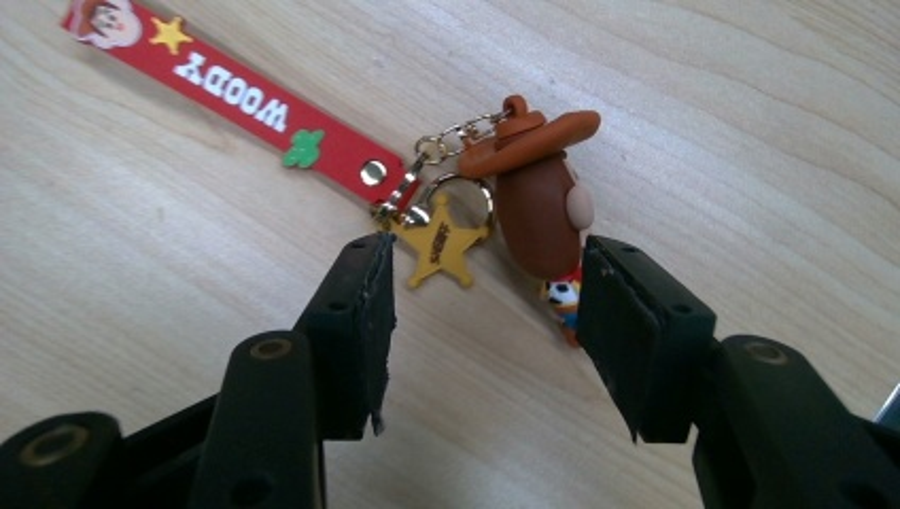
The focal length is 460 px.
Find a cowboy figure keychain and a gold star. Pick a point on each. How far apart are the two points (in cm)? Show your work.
Cowboy figure keychain: at (508, 151), depth ≈ 12.0 cm
Gold star: at (442, 240), depth ≈ 14.0 cm
Difference in the image plane ≈ 2.8 cm
Depth difference = 14.0 - 12.0 = 2.0 cm
Straight-line distance = √(difference in the image plane² + depth difference²) = √(2.8² + 2.0²) = 3.4 cm
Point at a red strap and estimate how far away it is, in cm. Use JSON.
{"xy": [147, 41], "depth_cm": 12.7}
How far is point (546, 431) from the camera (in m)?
0.151
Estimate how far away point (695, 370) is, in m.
0.074
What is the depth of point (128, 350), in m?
0.144
